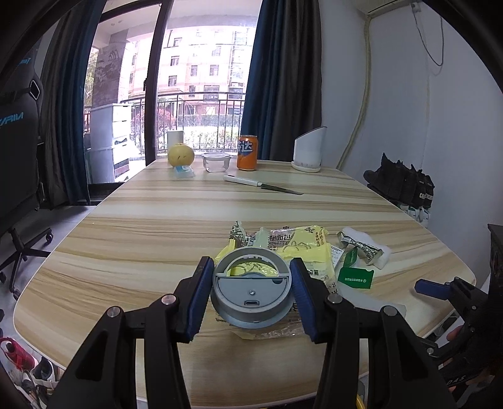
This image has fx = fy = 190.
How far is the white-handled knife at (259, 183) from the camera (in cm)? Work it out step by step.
Real size: about 20.7 cm
Edges: (223, 176), (302, 193)
Size in the image = sqrt((302 - 223)^2 + (193 - 176)^2) = 81 px
Depth = focal length * real size / size in the image = 190 * 20.7 / 81 = 48.6 cm
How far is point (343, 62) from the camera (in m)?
1.085
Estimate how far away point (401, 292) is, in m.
0.180
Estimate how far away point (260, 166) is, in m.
0.675
